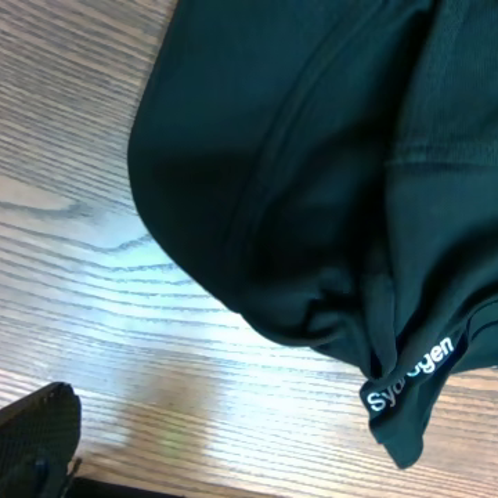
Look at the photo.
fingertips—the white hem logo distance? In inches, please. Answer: about 5.1 inches
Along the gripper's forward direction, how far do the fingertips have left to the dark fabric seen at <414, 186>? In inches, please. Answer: about 4.2 inches
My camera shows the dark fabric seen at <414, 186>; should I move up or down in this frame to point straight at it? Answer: up
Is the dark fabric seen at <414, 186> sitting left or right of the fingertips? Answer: right
